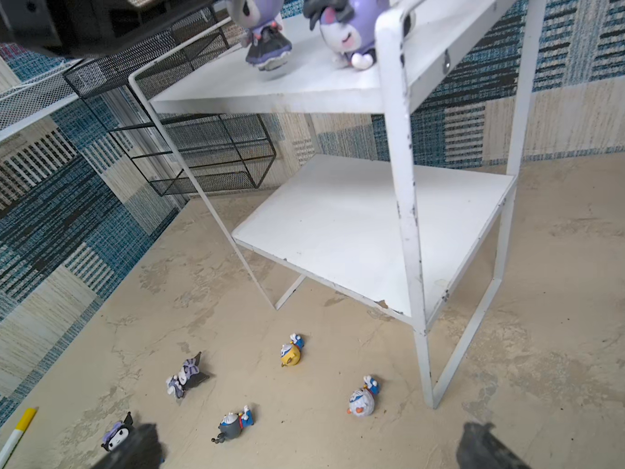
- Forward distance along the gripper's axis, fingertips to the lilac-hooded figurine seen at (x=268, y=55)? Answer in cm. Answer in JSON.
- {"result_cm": 16.2}
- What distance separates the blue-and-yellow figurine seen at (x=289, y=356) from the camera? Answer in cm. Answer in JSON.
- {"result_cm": 43.8}
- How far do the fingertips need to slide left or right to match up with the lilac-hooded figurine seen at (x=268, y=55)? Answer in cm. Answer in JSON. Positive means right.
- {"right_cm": -2.3}
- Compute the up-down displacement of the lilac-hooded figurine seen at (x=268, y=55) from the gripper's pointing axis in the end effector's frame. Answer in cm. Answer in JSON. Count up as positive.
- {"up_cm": 11.2}
